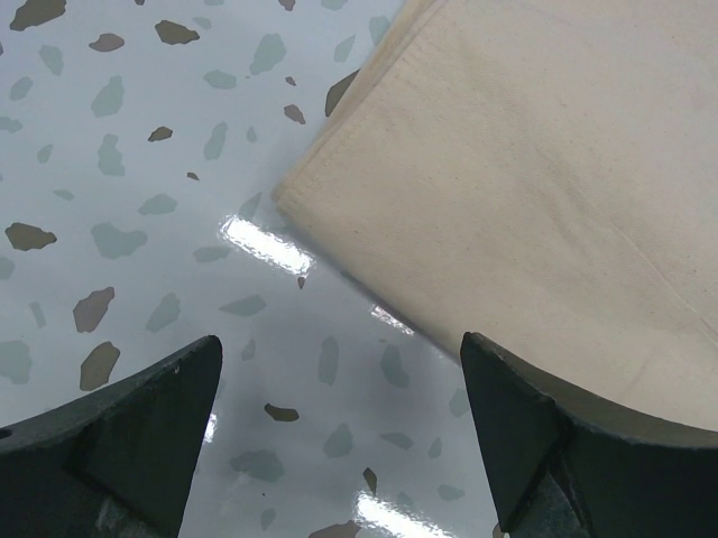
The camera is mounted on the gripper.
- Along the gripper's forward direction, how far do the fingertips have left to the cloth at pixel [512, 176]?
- 6.1 cm
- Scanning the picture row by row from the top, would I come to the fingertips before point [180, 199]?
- No
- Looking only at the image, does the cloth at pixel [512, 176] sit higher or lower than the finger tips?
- Higher
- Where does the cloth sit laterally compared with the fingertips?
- Right by 6.6 cm
